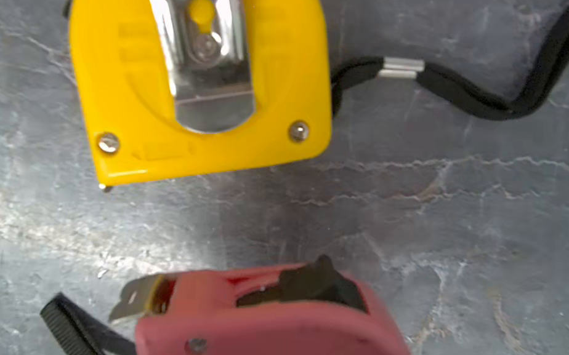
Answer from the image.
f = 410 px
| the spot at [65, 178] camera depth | 12.1 centimetres |
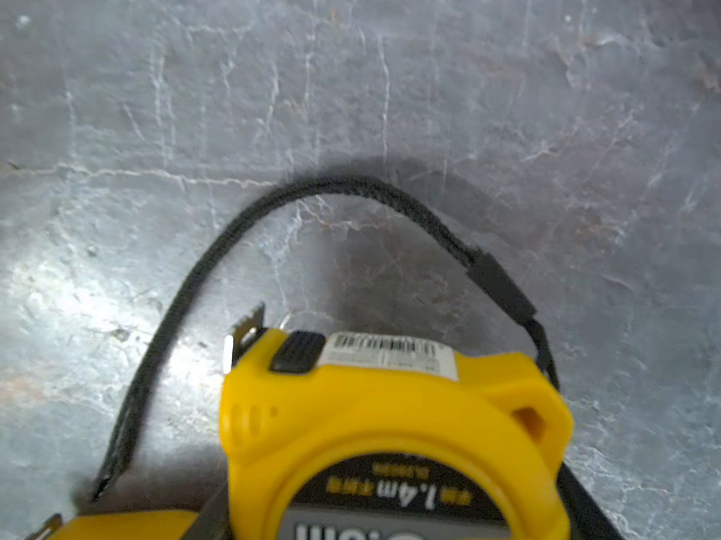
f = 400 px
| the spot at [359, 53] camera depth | 9.0 centimetres |
